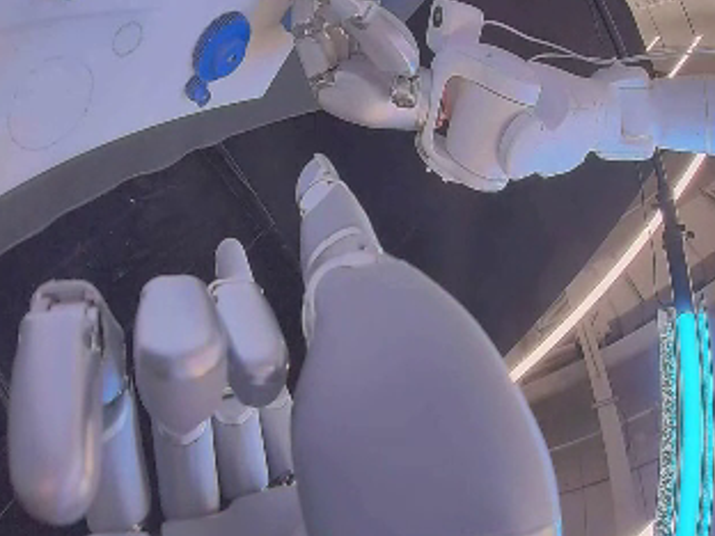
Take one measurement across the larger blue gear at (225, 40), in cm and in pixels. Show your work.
Physical span ≈ 5.6 cm
Edges: (202, 76), (242, 17)
Span in pixels = √((242 - 202)² + (76 - 17)²) = 71 px
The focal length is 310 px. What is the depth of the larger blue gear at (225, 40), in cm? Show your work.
Depth = focal length · physical span / span in pixels = 310 · 5.6 / 71 = 24.5 cm
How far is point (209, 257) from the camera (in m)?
0.836
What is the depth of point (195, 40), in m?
0.219
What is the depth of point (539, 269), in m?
1.074
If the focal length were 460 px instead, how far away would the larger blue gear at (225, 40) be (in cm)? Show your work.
Depth = focal length · physical span / span in pixels = 460 · 5.6 / 71 = 36.3 cm
